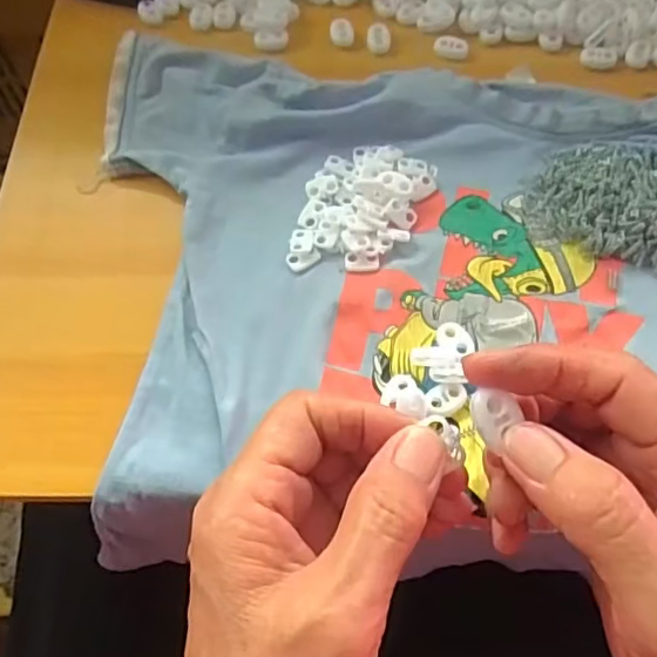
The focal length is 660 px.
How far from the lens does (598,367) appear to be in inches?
7.71

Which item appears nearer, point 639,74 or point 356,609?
point 356,609

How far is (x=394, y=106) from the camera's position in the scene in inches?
15.30

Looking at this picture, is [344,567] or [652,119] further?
[652,119]

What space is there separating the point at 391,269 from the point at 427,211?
0.145 feet

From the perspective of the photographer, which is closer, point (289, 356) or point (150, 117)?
point (289, 356)

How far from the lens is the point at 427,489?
0.194 metres

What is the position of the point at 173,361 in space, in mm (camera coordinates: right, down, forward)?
(-78, 17, 330)

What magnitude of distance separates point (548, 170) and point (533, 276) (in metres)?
0.071

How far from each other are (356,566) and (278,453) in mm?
42

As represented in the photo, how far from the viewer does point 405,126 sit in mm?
390

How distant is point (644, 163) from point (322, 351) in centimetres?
21.6

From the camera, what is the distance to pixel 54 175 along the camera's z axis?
0.389 meters

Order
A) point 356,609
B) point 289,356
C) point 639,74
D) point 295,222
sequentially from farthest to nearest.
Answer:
point 639,74
point 295,222
point 289,356
point 356,609

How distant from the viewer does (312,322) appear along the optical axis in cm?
34.0

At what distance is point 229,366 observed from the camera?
0.328 metres

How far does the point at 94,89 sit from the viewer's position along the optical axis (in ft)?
1.403

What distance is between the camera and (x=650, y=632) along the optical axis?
17.1 cm

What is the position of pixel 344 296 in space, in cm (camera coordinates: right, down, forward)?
(0.8, -1.7, 34.6)

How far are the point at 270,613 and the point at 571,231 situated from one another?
0.271 meters

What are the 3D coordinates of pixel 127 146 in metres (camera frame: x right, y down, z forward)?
(-0.119, -0.108, 0.389)

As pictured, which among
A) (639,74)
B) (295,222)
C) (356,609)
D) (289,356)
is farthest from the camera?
(639,74)

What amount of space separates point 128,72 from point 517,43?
25.4cm
